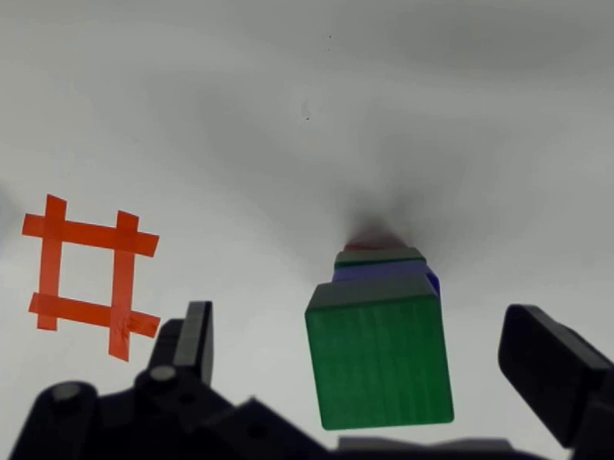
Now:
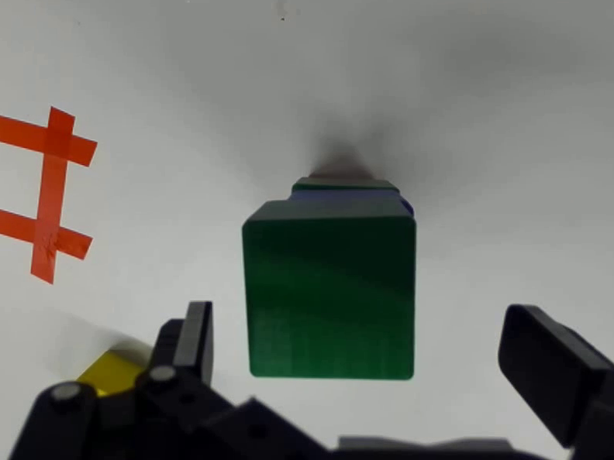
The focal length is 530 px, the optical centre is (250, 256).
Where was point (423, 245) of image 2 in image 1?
[455, 297]
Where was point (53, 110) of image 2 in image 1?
[120, 213]
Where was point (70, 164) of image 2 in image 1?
[137, 256]
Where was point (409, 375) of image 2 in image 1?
[450, 417]
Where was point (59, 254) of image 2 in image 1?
[132, 335]
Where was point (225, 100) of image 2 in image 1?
[265, 189]
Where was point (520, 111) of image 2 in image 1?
[525, 172]
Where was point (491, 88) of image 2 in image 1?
[496, 156]
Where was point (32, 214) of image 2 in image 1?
[107, 302]
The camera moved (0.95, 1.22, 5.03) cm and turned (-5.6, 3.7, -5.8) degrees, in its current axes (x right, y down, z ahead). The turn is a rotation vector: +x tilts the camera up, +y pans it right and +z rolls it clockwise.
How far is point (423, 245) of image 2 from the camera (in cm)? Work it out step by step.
In image 1: (455, 297)
Lens distortion: small
Corrected for the turn = (455, 297) rotated by (5.6, -3.7, 5.8) degrees = (413, 263)
Parallax in y = 263 - 245 = 18 px
Pixels from centre = 263 - 256 = 7 px
Depth = (focal length · move down - pixels from centre · move ahead) / parallax = (530 · 1.22 - 7 · 5.03) / 18 = (646.6 - 35.21) / 18 = 611.39 / 18 = 34.0 cm
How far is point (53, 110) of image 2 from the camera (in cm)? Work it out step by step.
In image 1: (120, 213)
Lens distortion: small
Corrected for the turn = (120, 213) rotated by (5.6, -3.7, 5.8) degrees = (89, 144)
Parallax in x = 89 - 53 = 36 px
Pixels from centre = 89 - 250 = -161 px
Depth = (focal length · move right - pixels from centre · move ahead) / parallax = (530 · 0.95 - (-161) · 5.03) / 36 = (503.5 - (-809.83)) / 36 = 1313.33 / 36 = 36.5 cm
